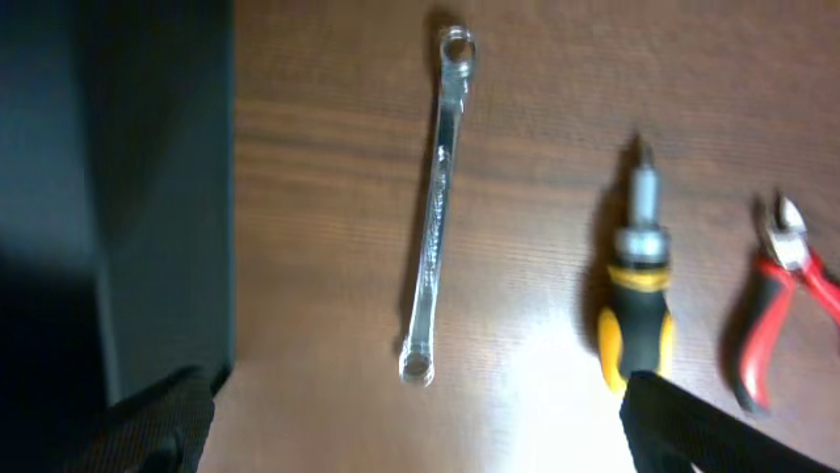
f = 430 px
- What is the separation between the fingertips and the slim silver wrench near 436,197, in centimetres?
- roughly 11.5 centimetres
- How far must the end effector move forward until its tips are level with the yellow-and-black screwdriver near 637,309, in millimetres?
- roughly 84 millimetres
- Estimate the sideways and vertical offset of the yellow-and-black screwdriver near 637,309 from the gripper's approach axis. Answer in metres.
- right: 0.096 metres; down: 0.035 metres
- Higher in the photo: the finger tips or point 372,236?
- point 372,236
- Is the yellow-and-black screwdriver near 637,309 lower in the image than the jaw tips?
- no
